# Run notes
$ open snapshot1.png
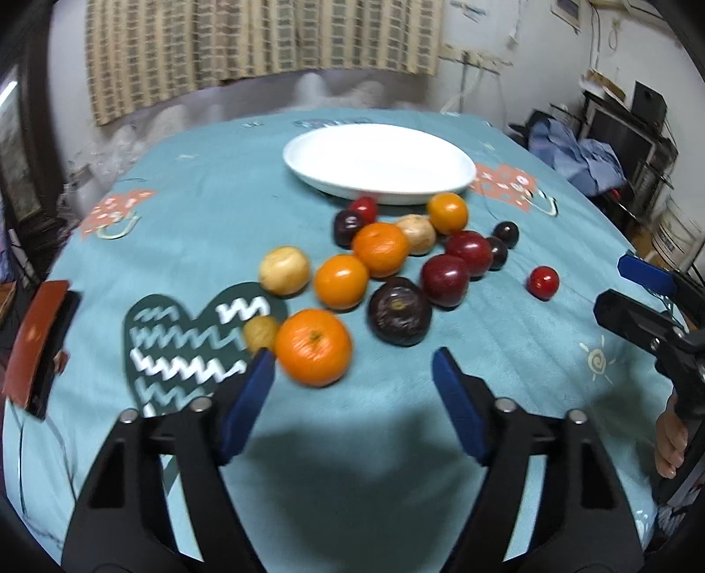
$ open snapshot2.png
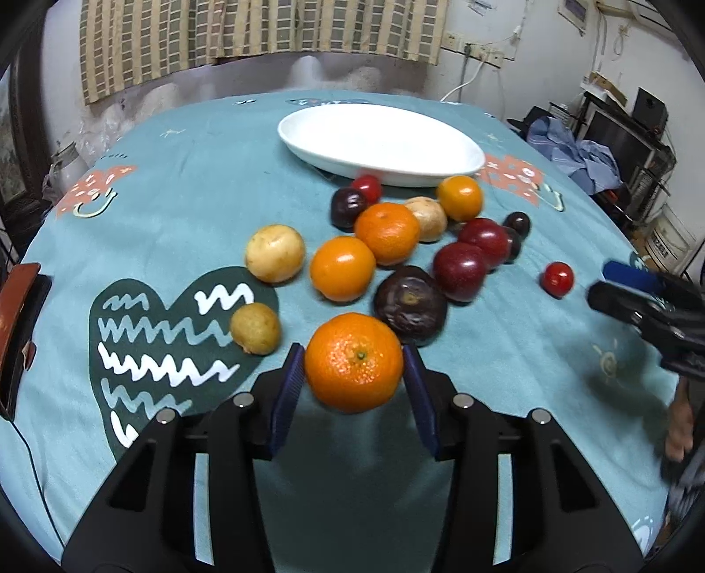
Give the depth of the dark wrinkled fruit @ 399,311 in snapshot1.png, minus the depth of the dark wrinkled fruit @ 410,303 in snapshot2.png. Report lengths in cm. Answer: 2.7 centimetres.
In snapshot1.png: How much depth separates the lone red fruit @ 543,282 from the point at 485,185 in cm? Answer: ~14.3 centimetres.
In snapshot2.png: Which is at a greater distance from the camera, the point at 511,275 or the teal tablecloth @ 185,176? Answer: The teal tablecloth @ 185,176.
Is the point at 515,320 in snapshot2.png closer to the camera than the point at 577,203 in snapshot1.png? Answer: Yes.
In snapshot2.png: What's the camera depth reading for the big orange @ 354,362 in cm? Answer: ~10.3 centimetres.
